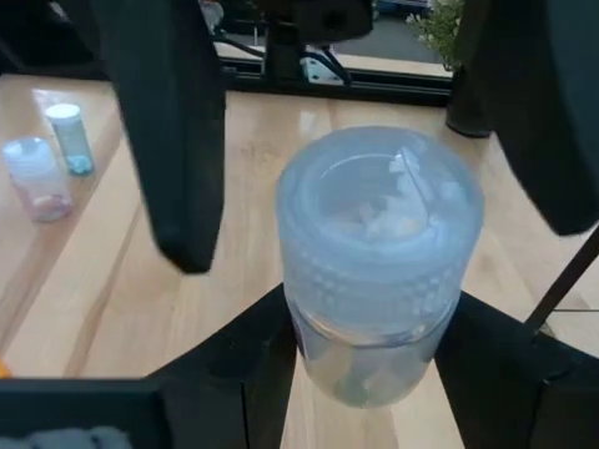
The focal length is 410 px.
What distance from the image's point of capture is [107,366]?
25.2cm

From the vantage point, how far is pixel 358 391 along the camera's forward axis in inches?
3.28

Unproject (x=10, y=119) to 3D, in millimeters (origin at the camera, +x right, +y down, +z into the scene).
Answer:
(-314, -115, 455)

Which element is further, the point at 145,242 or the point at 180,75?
the point at 145,242

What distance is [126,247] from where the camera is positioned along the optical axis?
1.070ft

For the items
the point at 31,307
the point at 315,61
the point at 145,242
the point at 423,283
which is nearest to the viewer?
the point at 423,283

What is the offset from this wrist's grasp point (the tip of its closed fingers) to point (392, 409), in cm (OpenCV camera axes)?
(4.1, 9.5, 13.5)

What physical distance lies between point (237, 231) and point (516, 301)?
23.7cm

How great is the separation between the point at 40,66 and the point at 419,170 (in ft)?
0.385

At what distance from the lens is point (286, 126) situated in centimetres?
49.8

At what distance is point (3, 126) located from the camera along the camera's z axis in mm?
443

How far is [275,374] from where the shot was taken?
77 mm

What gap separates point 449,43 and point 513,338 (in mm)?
437

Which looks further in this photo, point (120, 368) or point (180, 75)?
point (120, 368)

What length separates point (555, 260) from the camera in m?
0.356

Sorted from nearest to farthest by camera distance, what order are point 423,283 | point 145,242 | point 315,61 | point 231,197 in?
1. point 423,283
2. point 145,242
3. point 231,197
4. point 315,61

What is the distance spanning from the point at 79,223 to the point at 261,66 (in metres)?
0.342

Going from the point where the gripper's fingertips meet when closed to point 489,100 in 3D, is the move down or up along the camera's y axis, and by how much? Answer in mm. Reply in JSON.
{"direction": "up", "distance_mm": 45}

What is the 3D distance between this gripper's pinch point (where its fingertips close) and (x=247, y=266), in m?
0.221

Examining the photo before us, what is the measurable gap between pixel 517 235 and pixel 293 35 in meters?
0.373

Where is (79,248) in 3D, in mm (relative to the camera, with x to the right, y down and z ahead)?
(-170, 19, 321)

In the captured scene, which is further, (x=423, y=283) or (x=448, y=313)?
(x=448, y=313)

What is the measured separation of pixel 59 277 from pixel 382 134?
302mm

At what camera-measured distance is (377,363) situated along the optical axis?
72 mm

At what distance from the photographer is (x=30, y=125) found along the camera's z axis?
45.0cm

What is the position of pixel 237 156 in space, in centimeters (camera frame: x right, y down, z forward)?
(-6.6, -7.3, 43.8)

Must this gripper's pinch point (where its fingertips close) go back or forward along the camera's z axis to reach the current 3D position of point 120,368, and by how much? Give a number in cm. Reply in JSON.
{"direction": "forward", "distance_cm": 14.3}
